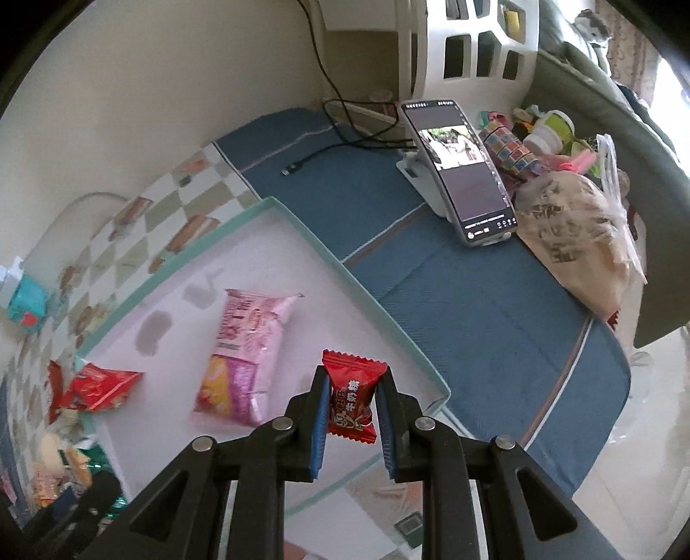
the spot at x=401, y=162 z-depth = 29.5 centimetres
the spot at x=361, y=228 vs the spot at x=206, y=493 depth delta = 20.0 centimetres
viewer distance to the spot at x=390, y=321 = 17.1 centimetres
sensor-to-spot at x=544, y=367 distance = 17.3 centimetres
the spot at x=512, y=281 depth from viewpoint = 21.2 centimetres
